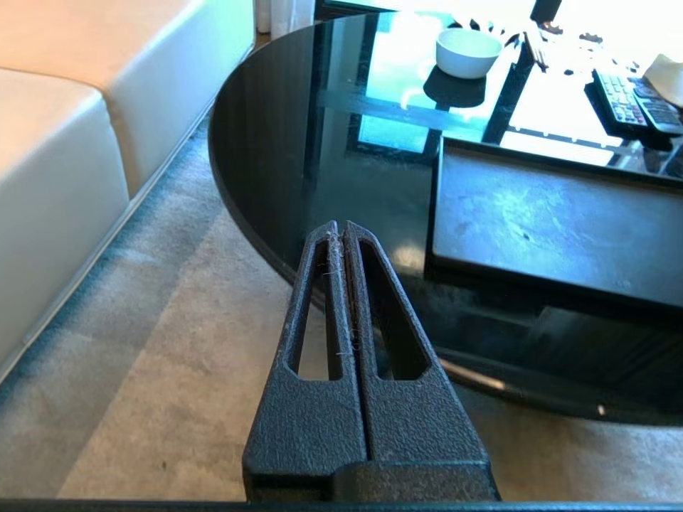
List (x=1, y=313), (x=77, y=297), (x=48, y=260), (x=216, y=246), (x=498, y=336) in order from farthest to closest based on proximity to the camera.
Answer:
(x=216, y=246), (x=77, y=297), (x=48, y=260), (x=1, y=313), (x=498, y=336)

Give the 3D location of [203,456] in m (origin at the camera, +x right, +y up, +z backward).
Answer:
(-0.235, -0.340, -0.760)

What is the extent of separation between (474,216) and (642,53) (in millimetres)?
721

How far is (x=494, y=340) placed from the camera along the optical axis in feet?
1.511

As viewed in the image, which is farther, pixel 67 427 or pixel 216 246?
pixel 216 246

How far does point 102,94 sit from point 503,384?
781 millimetres

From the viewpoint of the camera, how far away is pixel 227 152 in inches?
24.66

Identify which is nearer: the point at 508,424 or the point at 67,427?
the point at 67,427

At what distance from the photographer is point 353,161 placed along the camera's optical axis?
2.126 ft

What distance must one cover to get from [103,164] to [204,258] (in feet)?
1.096

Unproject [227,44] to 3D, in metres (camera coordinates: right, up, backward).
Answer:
(-0.337, 0.621, -1.343)

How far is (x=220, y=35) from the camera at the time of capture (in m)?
1.255

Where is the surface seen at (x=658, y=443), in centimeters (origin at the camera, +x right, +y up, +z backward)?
(57.4, -34.2, -88.7)

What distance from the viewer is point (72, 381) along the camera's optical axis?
819 millimetres

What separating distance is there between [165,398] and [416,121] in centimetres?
65.1

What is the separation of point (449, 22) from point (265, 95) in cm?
53.8

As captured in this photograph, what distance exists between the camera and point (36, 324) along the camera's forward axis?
728mm

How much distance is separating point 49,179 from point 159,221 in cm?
47.8

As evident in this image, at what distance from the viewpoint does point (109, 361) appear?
2.816ft

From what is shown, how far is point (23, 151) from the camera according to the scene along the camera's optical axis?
0.619 meters

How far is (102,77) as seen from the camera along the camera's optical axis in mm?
798

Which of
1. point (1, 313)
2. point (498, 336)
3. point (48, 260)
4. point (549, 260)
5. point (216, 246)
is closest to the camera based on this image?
point (498, 336)

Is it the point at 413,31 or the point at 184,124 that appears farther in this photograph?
the point at 184,124
